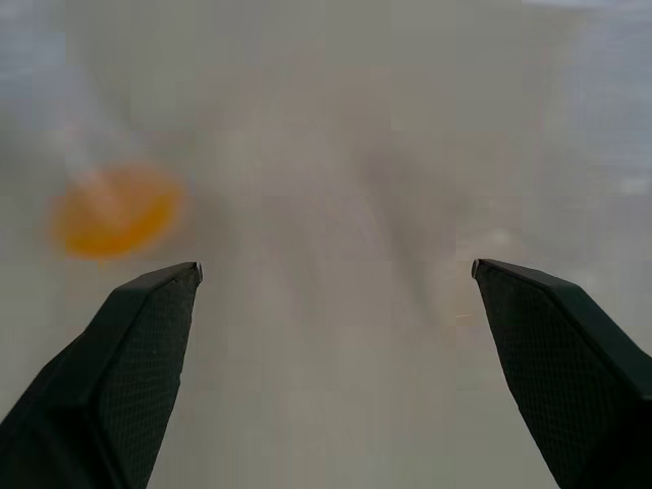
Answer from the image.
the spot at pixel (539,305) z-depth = 7.2 cm.
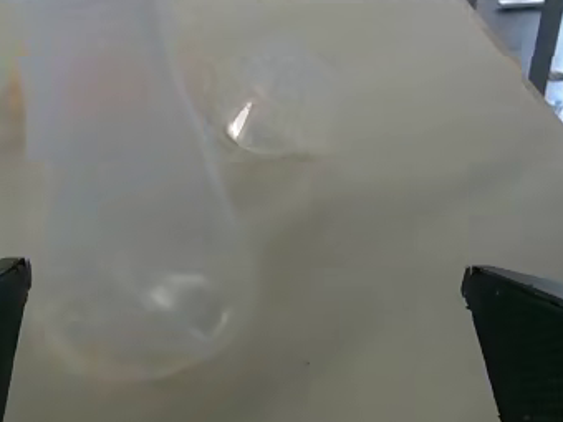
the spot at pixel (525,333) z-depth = 8.8 cm.
